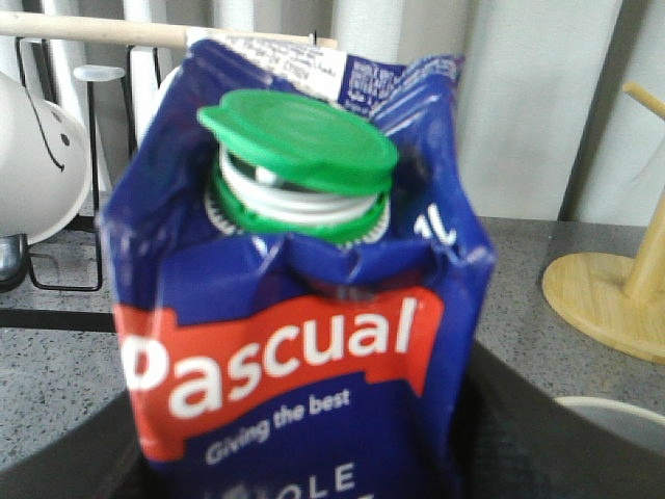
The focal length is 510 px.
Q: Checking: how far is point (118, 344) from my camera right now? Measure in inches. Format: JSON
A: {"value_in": 12.9}
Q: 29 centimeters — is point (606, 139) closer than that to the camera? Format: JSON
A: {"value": false}
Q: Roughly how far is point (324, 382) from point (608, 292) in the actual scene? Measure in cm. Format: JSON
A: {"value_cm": 40.6}
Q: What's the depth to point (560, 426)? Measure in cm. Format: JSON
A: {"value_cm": 7.4}
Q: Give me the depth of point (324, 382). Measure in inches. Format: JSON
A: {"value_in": 2.9}
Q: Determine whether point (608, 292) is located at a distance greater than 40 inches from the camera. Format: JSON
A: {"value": false}
